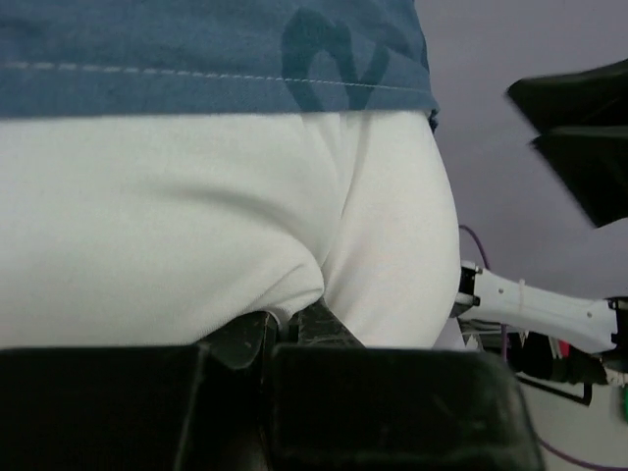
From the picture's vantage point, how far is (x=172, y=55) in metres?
0.11

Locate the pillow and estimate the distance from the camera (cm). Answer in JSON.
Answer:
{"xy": [196, 226], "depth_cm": 10.8}

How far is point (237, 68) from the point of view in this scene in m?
0.12

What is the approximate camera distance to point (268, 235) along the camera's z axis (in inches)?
4.65

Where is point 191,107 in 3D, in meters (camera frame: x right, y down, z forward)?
(-0.034, -0.039, 0.115)

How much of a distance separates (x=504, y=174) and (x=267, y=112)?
2.276 ft

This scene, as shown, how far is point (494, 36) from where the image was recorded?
61.1 centimetres

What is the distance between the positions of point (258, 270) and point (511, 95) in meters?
0.22

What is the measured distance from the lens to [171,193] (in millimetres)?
107

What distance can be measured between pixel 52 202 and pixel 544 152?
0.753 ft

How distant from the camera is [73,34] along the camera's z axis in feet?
0.33

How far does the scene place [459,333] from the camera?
0.87 m

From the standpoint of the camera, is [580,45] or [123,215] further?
[580,45]

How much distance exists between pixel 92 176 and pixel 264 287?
0.06 metres

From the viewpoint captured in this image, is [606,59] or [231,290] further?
[606,59]

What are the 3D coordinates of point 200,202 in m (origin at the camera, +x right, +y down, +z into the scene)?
(-0.030, -0.011, 0.111)

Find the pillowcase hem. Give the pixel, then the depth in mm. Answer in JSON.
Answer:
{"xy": [196, 59], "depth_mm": 117}

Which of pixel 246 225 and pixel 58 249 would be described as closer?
pixel 58 249

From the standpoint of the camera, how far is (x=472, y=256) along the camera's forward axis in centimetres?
82.0
